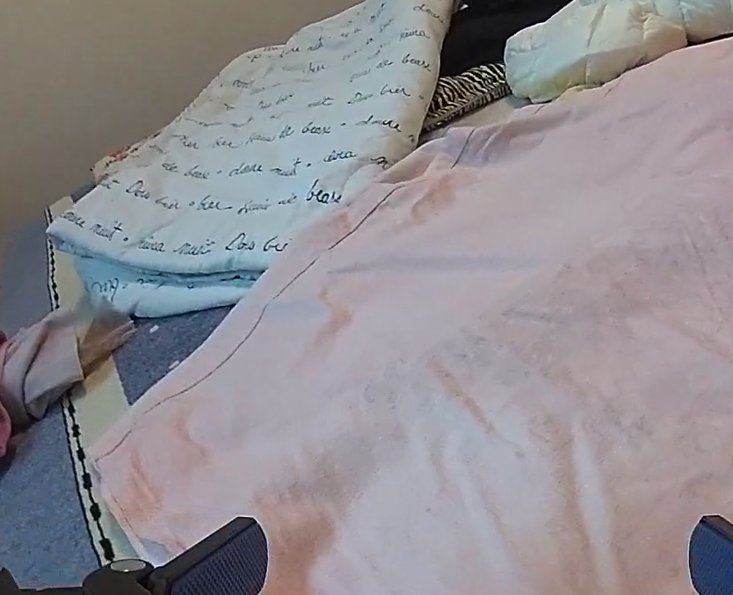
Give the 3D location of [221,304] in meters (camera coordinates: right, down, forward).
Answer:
(-0.121, 0.004, 0.541)

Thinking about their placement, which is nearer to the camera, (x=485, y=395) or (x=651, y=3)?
(x=485, y=395)

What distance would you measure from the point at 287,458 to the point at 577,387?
13.1 cm

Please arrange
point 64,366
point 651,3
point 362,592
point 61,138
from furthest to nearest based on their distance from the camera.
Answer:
point 61,138 → point 651,3 → point 64,366 → point 362,592

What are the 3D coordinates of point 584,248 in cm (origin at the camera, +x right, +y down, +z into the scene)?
(11.6, -2.8, 33.9)

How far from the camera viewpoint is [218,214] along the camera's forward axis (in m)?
0.615

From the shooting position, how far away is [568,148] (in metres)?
0.481

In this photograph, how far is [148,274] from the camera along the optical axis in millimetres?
603

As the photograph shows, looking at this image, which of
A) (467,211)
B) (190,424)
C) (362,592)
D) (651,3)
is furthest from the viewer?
(651,3)

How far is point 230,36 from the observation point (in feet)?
5.779

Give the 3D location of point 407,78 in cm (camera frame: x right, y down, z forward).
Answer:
(3.9, -24.6, 71.2)

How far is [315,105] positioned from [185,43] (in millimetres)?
1169

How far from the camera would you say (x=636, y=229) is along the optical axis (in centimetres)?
34.1

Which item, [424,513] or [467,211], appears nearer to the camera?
[424,513]

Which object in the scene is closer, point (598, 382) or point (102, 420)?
point (598, 382)

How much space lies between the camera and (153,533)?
0.319 meters

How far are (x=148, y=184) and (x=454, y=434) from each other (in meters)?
0.538

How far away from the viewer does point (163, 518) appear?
0.326 meters

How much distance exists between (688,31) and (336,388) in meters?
0.594

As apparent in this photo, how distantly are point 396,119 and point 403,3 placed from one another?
0.979 feet

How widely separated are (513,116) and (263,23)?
1.464 m

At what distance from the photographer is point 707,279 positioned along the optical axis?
11.53 inches

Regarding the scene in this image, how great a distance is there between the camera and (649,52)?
0.629 meters
